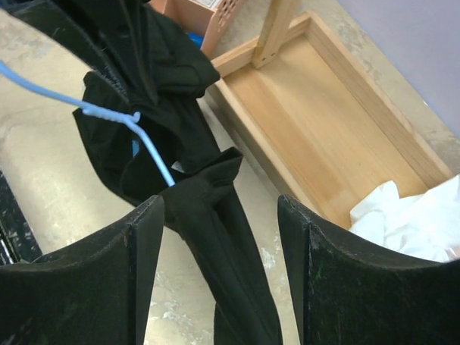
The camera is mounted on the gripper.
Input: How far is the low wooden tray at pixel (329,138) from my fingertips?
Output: 42.1 cm
